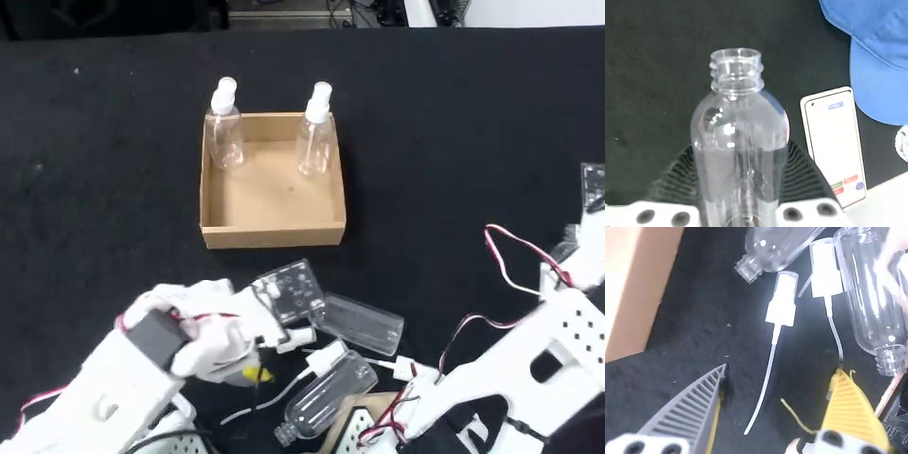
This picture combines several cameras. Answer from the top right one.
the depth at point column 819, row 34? I'd say 0.260 m.
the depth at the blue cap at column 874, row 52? I'd say 0.276 m.
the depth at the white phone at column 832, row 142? I'd say 0.272 m.
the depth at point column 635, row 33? I'd say 0.203 m.
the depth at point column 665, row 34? I'd say 0.210 m.
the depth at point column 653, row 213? I'd say 0.076 m.
